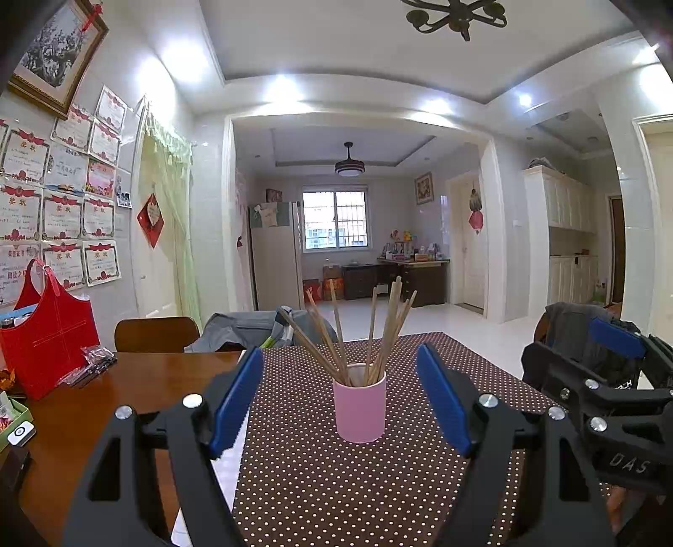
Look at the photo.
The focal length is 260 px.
**Between pixel (189, 210) and the chair located at (155, 332), which is nearer the lens?**
the chair located at (155, 332)

**how far apart pixel (427, 188) and the chair located at (155, 332)
Use feet. Write numbers in words.**
fifteen feet

**Distance of the pink cup located at (360, 406) from the lens? Use feet. Write numbers in words.**
one foot

**quick q: the brown polka-dot cloth located at (336, 483) under 0.3 feet from the cam?**
nope

**Could you check if pixel (282, 288) is closer to the camera than 25 feet?**
yep

**camera-to-pixel (475, 317) minus camera-to-pixel (528, 111)? Use feet. Write numbers in words.**
four feet

**distance from camera to pixel (427, 188)? Use feet. Write numbers in words.**
fourteen feet

**I need the depth offset of pixel (550, 266) relative to pixel (164, 134), please. Use feet. Write numbers in words.**
three feet

